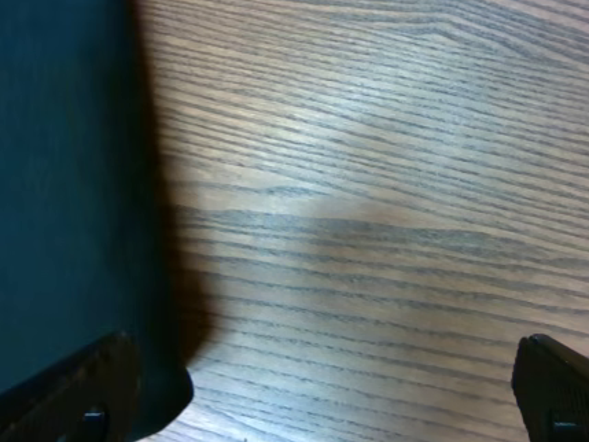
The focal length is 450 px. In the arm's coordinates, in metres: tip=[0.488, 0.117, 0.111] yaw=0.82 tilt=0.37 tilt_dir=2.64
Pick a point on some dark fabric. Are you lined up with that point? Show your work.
Dark fabric: pixel (29, 265)
Spot straight below the gripper: (349, 251)
Gap right in the picture ≈ -0.147 m
Gap up in the picture ≈ -0.008 m
Picture right, in the arm's axes = (cos(yaw), sin(yaw)) = (cos(0.82), sin(0.82)) = (0.682, 0.731)
Picture up, in the arm's axes = (-sin(yaw), cos(yaw)) = (-0.731, 0.682)
Move = gap right × picture right + gap up × picture up = -0.147 × (0.682, 0.731) + (-0.008) × (-0.731, 0.682) = (-0.094, -0.113) m
Target = tip + move = (0.488, 0.117) + (-0.094, -0.113) = (0.394, 0.004) m
Distance to move = √((-0.094)² + (-0.113)²) = 0.147 m
Lined up (within 0.02 m)? 0.147 ≥ 0.02, so no
